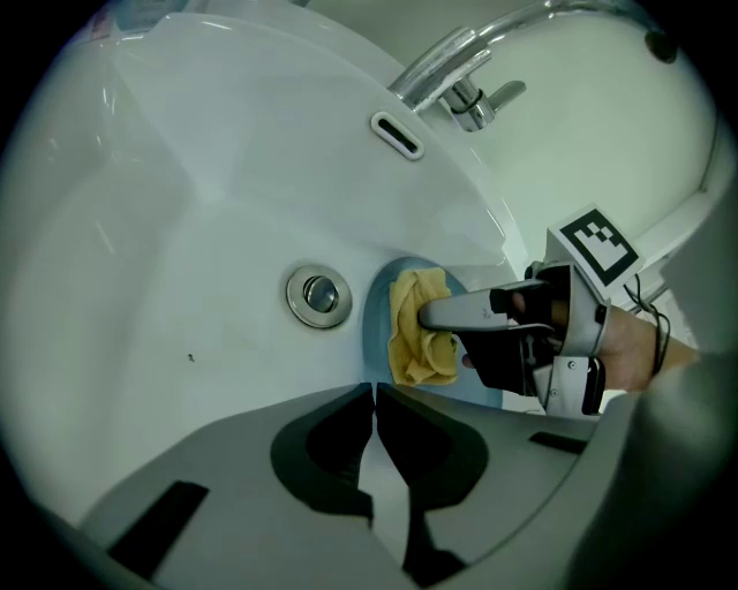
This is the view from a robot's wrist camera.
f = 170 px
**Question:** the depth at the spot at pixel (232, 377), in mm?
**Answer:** 86 millimeters from the camera.

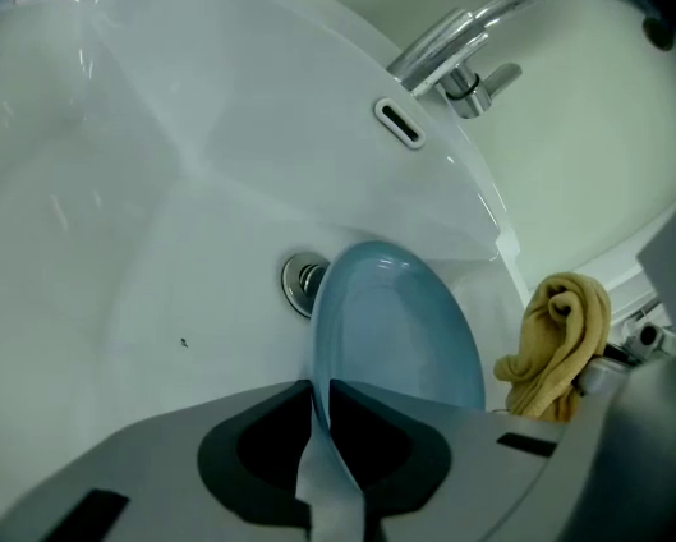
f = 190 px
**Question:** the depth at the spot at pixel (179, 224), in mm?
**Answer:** 100 millimeters from the camera.

